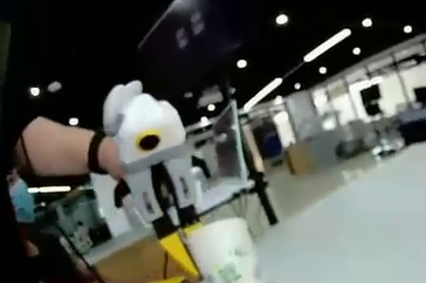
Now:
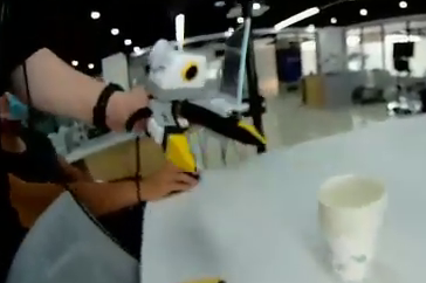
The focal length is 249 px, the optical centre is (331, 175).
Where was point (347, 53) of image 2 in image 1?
[318, 114]
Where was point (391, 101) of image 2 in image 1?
[374, 147]
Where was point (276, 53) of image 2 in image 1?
[253, 132]
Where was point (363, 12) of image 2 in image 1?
[322, 70]
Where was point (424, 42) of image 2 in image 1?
[387, 80]
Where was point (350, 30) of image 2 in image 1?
[315, 92]
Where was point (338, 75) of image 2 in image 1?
[317, 138]
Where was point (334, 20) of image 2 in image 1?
[297, 86]
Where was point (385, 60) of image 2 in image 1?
[356, 110]
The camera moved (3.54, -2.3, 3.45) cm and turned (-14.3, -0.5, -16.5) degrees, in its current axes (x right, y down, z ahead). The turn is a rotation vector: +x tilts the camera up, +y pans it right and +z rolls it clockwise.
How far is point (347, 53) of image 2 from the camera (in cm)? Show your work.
Match in image 1: (318, 114)
Lens distortion: too large to triangulate
Depth by eye ≈ 521.6 cm
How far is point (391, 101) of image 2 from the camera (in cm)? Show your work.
Match in image 1: (374, 147)
Lens distortion: too large to triangulate
Depth by eye ≈ 546.6 cm
